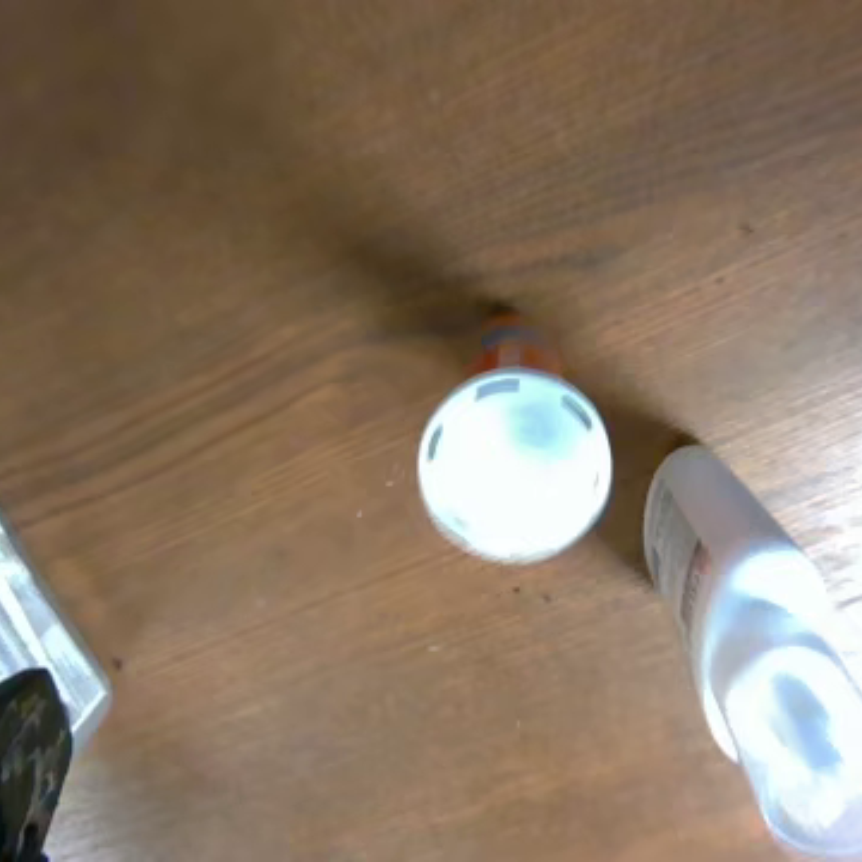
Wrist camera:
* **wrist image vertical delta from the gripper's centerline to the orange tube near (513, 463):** Up 0.9 cm.
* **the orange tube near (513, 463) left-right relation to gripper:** Right.
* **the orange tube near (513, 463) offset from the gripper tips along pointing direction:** 5.0 cm.
